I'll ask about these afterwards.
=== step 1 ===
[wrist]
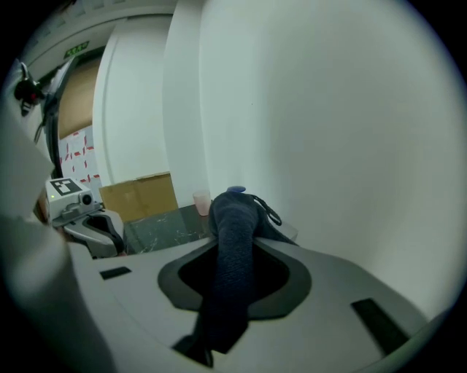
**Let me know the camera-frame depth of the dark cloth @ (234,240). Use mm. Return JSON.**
{"answer_mm": 79}

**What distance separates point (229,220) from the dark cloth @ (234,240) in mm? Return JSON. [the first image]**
{"answer_mm": 20}

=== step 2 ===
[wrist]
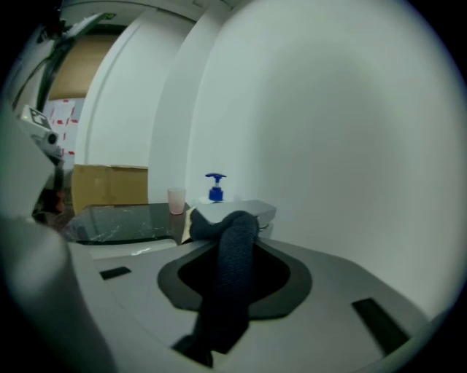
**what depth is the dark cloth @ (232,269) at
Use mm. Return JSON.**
{"answer_mm": 63}

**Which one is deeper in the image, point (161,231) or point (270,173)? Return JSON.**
{"answer": "point (161,231)"}

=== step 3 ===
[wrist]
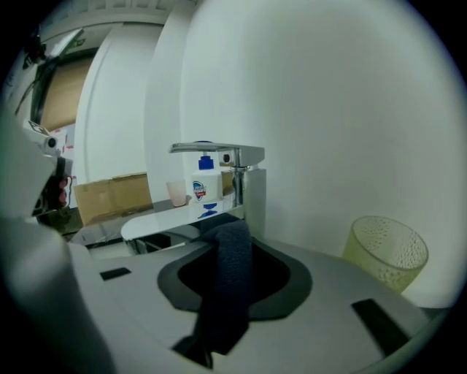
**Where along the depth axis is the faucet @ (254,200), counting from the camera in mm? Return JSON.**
{"answer_mm": 120}

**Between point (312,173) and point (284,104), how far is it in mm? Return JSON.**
{"answer_mm": 105}

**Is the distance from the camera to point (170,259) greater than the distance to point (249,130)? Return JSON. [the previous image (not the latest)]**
{"answer": false}

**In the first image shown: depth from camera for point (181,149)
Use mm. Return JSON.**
{"answer_mm": 534}

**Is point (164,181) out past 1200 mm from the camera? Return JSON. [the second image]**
{"answer": false}

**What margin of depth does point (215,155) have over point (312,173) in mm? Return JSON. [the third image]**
{"answer_mm": 176}

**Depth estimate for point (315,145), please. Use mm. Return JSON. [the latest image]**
{"answer_mm": 115}

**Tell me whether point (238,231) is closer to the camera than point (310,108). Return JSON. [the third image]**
{"answer": true}

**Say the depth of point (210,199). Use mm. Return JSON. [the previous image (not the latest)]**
{"answer_mm": 221}

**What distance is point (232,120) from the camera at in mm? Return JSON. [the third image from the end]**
{"answer_mm": 292}

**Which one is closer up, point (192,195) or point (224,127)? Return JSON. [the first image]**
{"answer": "point (224,127)"}

